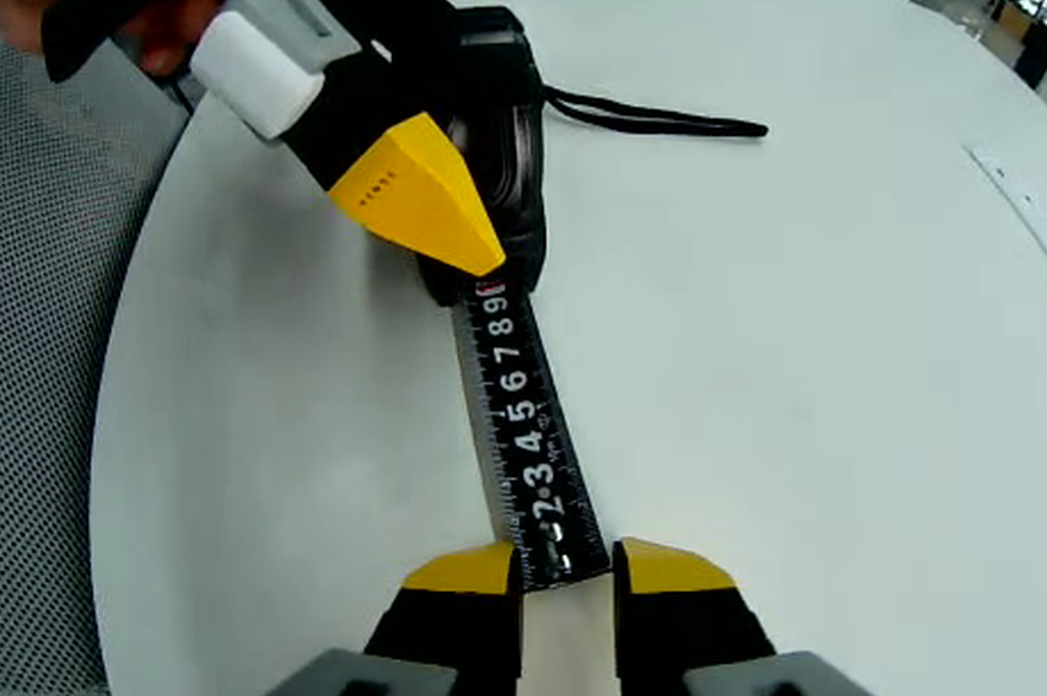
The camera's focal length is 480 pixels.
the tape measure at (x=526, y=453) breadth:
26 mm
